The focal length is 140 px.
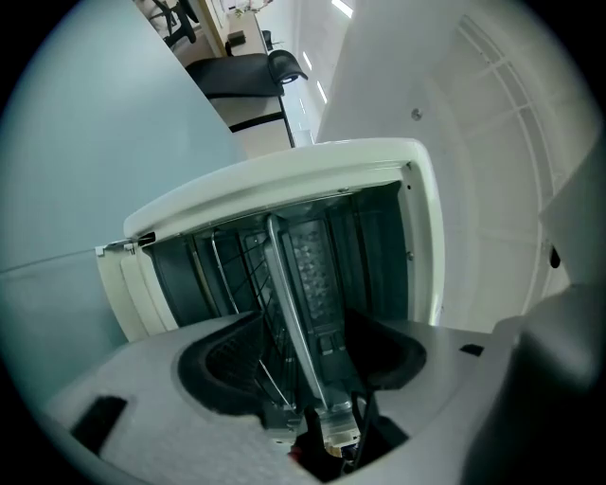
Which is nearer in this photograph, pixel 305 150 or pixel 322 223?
pixel 305 150

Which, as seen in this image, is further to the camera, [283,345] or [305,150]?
[283,345]

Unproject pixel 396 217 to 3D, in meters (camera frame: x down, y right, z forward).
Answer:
(-0.018, 0.071, 0.095)

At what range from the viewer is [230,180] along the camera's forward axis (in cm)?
7.2

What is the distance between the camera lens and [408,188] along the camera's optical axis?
81mm

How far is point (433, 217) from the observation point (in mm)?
75

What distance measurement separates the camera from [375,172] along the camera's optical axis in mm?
77

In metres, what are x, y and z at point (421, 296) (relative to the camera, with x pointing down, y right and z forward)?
(0.043, 0.092, 0.086)

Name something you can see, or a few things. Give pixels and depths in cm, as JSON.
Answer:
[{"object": "tray", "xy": [308, 276], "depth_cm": 33.8}]

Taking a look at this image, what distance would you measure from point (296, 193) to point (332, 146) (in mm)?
34

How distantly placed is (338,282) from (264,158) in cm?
31.4

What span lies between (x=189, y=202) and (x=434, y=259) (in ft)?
0.54

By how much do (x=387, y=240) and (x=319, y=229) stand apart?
0.715 ft

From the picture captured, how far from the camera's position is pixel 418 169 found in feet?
0.24

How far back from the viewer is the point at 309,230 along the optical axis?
325 mm

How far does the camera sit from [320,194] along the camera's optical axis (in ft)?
0.34

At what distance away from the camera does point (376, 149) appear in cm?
7.1

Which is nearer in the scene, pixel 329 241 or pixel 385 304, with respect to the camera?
pixel 385 304
